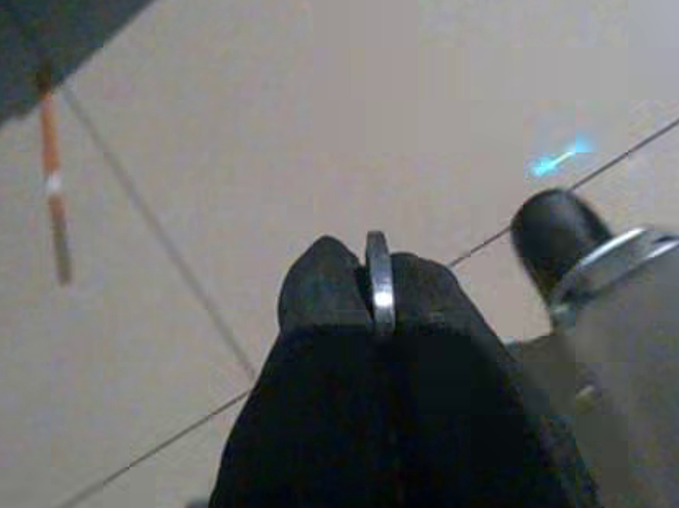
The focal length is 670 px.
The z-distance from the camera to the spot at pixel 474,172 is 58.8 cm.
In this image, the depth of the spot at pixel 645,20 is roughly 54.5 cm.
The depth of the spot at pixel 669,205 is 56.3 cm.
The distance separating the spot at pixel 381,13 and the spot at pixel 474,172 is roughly 16.4 cm.
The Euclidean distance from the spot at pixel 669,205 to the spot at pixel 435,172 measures 19.8 cm.
